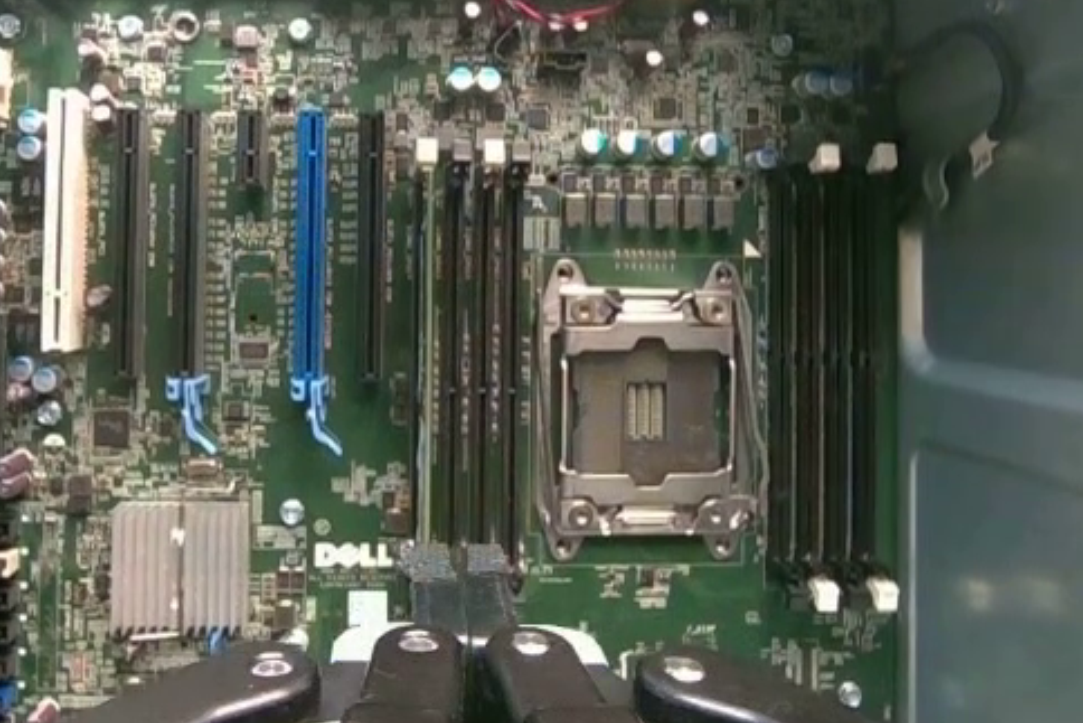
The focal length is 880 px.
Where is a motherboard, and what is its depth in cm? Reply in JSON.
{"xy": [372, 278], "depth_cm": 30.2}
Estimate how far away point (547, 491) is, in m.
0.303
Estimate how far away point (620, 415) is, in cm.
30.5
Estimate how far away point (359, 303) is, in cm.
30.3
